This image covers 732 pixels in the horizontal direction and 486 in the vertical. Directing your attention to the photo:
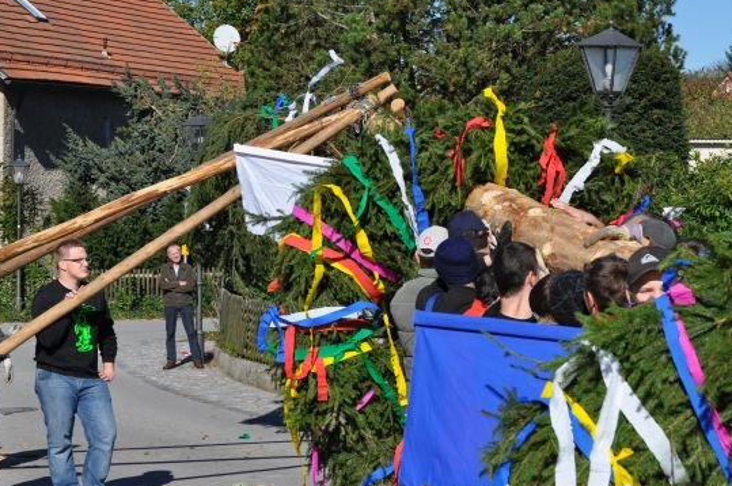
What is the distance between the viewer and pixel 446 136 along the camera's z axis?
22.3ft

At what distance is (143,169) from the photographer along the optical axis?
31440 millimetres

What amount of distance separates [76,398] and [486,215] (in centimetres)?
346

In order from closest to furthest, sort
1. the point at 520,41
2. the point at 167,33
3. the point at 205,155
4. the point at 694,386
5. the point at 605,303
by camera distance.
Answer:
1. the point at 694,386
2. the point at 605,303
3. the point at 205,155
4. the point at 520,41
5. the point at 167,33

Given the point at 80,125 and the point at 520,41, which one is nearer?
the point at 520,41

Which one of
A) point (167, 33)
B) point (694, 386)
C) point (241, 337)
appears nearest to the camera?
point (694, 386)

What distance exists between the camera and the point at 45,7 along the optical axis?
35.1m

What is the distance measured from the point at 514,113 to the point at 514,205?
2.19 feet

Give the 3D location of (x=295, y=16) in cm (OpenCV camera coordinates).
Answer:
(-152, -487, 2984)

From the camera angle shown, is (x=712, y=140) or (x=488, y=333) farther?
(x=712, y=140)

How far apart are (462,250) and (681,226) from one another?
1444mm

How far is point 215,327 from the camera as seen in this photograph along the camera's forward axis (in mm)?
23847

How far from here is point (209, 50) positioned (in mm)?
39024

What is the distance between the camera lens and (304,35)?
2949 cm

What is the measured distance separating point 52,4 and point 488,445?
32767 mm

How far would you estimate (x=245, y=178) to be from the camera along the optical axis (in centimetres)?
769

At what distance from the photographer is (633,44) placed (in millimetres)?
12321

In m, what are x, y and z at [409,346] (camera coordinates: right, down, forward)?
(0.20, 0.47, 6.24)

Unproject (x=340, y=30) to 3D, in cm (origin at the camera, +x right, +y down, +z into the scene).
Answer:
(-54, -441, 2873)

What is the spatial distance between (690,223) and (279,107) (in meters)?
5.06

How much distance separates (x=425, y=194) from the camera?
263 inches

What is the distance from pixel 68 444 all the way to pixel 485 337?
4.48 m
